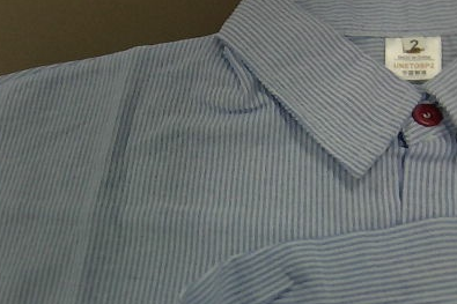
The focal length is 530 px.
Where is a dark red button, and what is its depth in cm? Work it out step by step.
Position in the image: (427, 115)
Edges: (412, 114), (441, 114)
Span in the image = 441 - 412 = 29 px
True span: about 1.3 cm
Depth = focal length * true span / span in the image = 530 * 1.3 / 29 = 23.8 cm
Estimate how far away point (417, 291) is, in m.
0.21
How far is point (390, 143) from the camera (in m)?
0.24
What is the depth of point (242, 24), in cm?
27.3
